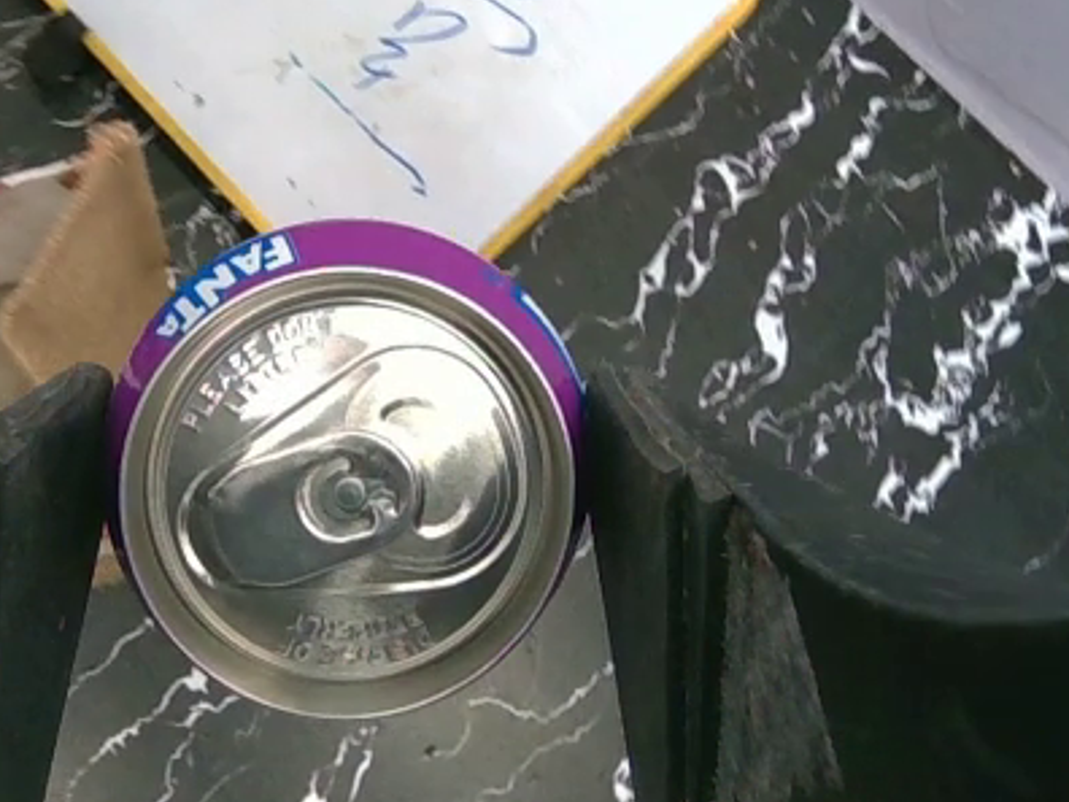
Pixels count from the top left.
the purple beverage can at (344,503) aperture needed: 5.5 cm
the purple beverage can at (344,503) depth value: 12.6 cm
